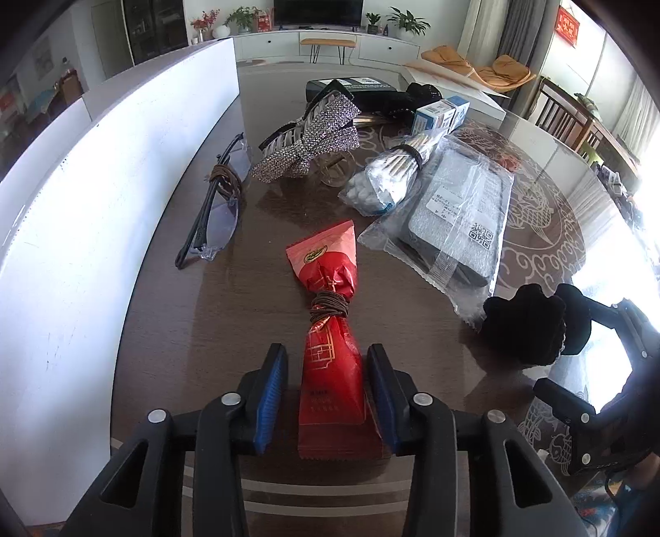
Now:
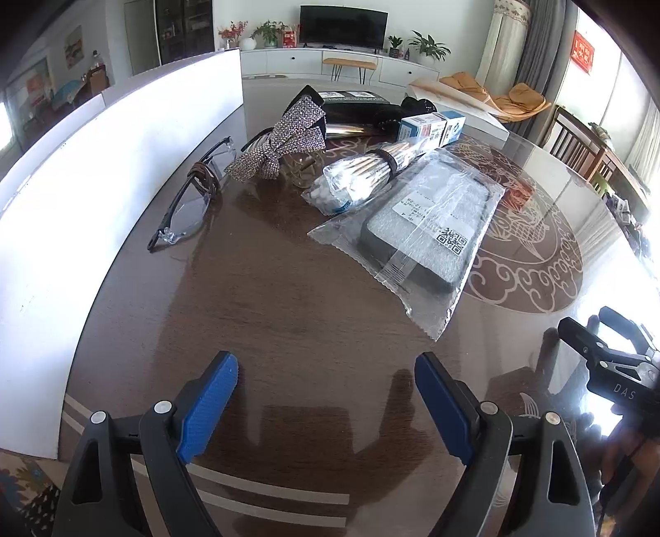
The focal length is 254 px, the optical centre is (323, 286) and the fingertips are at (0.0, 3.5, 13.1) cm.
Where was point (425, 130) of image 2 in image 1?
[439, 120]
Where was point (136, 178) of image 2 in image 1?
[147, 187]
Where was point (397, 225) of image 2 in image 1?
[434, 224]
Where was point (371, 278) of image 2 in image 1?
[421, 280]
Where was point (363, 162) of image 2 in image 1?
[394, 160]
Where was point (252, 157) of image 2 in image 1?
[283, 157]
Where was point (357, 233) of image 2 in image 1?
[400, 235]
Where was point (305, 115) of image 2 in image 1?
[338, 113]
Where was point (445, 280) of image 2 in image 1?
[481, 275]
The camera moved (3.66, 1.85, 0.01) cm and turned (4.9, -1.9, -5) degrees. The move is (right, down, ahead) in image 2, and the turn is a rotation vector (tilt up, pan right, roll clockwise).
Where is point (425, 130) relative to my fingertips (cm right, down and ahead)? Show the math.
Match in image 1: (439, 120)
Lens distortion: too large to triangulate
Estimated depth ~ 21.6 cm
Right of the camera ~ 10.8 cm
Down from the camera ~ -16.5 cm
From the fingertips = (right, down, depth) - fingertips = (10.8, -16.5, 21.6) - (0.0, 3.5, 13.1) = (10.8, -20.0, 8.5) cm
If I closed now, would that point be between the fingertips? no
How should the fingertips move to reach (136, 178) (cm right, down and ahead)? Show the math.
Match in image 1: (147, 187)
Lens distortion: too large to triangulate
Estimated depth ~ 15.4 cm
Right of the camera ~ -15.5 cm
Down from the camera ~ -9.0 cm
From the fingertips = (right, down, depth) - fingertips = (-15.5, -9.0, 15.4) - (0.0, 3.5, 13.1) = (-15.5, -12.5, 2.3) cm
If I closed now, would that point be between the fingertips? no
